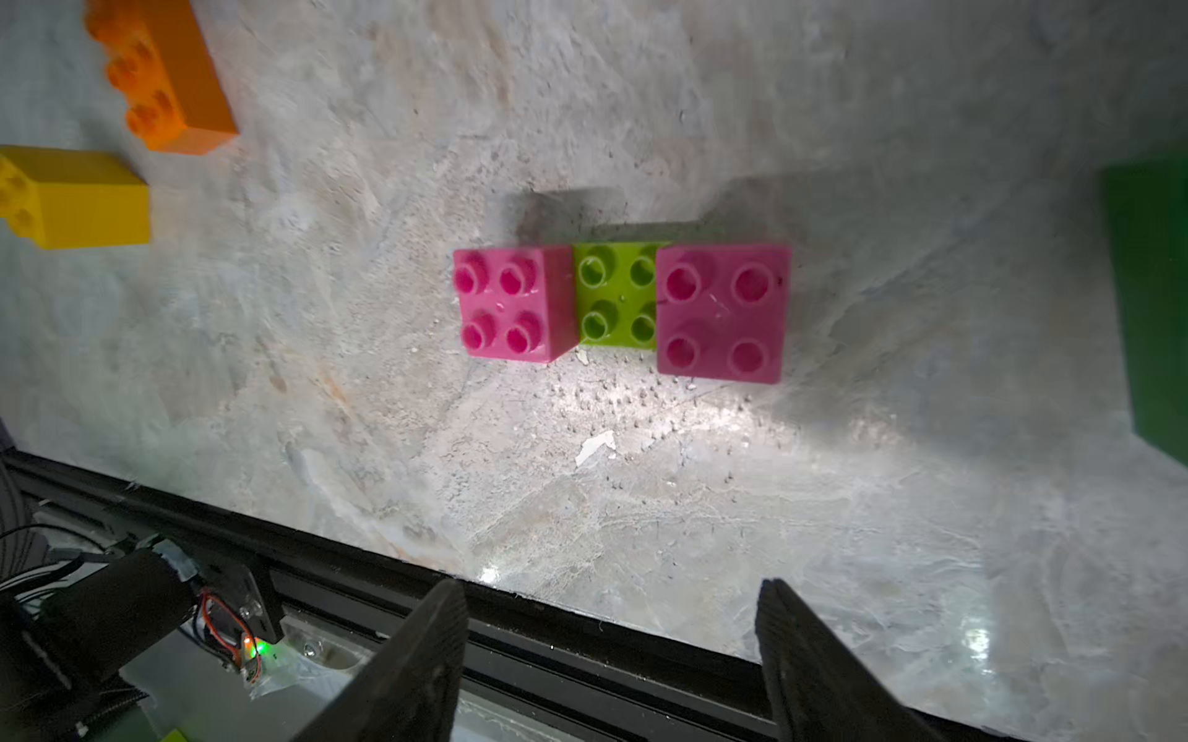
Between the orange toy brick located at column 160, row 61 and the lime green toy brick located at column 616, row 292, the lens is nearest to the lime green toy brick.
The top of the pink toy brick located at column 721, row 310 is 3.0 cm above the work surface.
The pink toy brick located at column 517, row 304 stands 2.9 cm high.
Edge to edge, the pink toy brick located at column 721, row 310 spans 3.2 cm.
